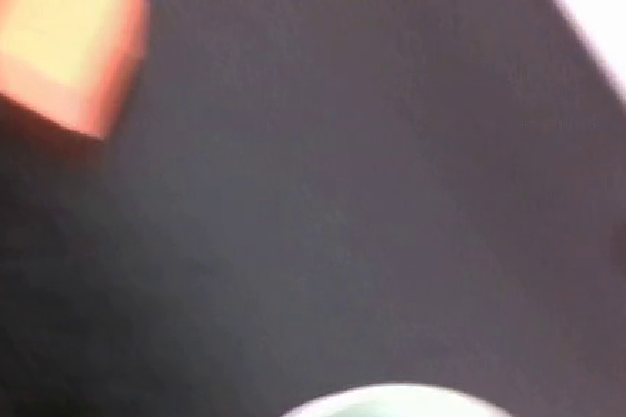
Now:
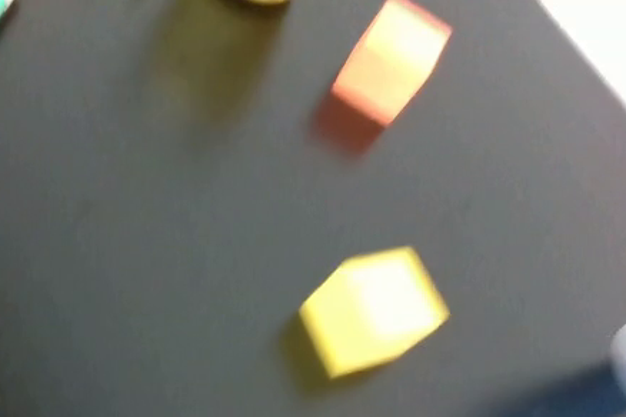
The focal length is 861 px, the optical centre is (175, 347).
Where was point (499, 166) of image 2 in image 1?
[322, 220]
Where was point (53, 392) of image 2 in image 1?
out of view
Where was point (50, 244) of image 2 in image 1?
out of view
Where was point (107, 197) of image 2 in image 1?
out of view
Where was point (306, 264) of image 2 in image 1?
out of view
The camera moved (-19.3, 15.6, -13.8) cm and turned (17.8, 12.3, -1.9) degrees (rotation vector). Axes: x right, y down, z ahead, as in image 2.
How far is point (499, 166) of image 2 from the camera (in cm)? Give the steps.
In image 1: (322, 220)
Lens distortion: small
Without the rotation = (322, 220) rotated by (-17.8, -12.3, 1.9) degrees = (134, 492)
Shift in x = 134 - 499 = -365 px
Pixels from centre = 134 - 175 = -41 px
Depth = (focal length * move right - pixels from centre * move ahead) / shift = (861 * (-19.3) - (-41) * (-13.8)) / (-365) = (-16617.3 - 565.8) / (-365) = -17183.1 / (-365) = 47.1 cm
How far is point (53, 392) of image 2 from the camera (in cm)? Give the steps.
In image 1: out of view, so can't triangulate
Depth by eye: about 33.5 cm
